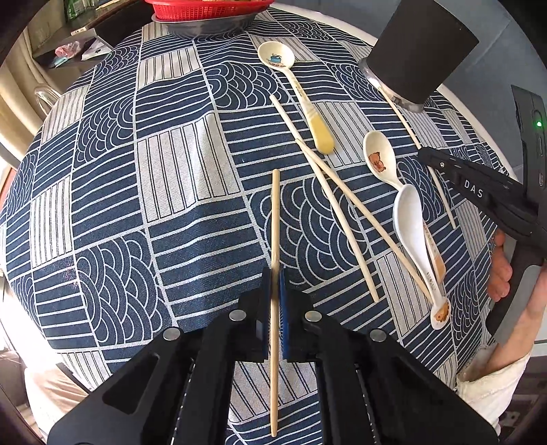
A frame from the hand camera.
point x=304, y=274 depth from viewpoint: 134 millimeters
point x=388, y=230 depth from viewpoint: 154 millimeters
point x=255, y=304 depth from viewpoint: 86 millimeters
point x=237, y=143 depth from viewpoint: 151 millimeters
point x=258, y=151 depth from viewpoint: 152 millimeters
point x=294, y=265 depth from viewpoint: 134 millimeters
